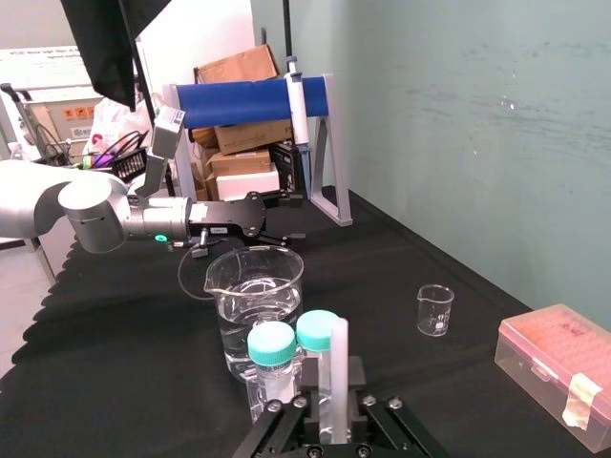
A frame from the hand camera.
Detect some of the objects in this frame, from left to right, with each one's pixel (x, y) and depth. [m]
white plastic bag: [113, 120], 1.392 m
brown cardboard box: [238, 137], 1.934 m
small glass beaker: [250, 286], 0.400 m
brown cardboard box: [257, 63], 1.780 m
brown cardboard box: [258, 160], 1.881 m
white pipette: [293, 78], 0.628 m
small glass beaker: [434, 301], 0.423 m
pink pipette tip box: [560, 358], 0.330 m

